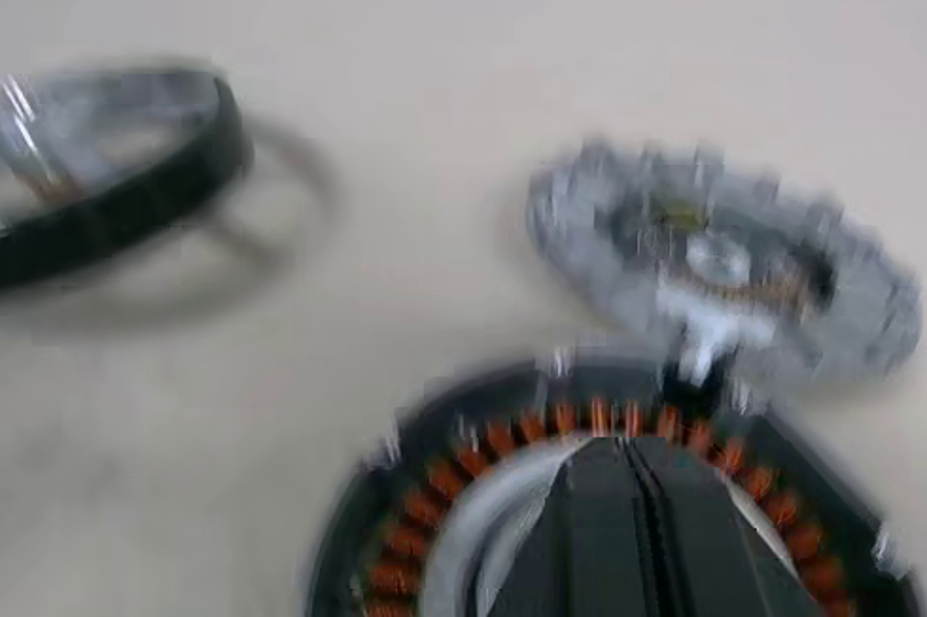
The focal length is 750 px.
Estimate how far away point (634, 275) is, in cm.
15.5
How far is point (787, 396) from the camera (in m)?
0.17
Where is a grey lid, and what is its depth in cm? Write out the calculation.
Position in the image: (710, 262)
Edges: (529, 188), (910, 351)
Apparent size = √((910 - 529)² + (351 - 188)²) = 414 px
Actual size ≈ 8.9 cm
Depth = focal length × actual size / apparent size = 750 × 8.9 / 414 = 16.1 cm
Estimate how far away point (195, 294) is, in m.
0.17
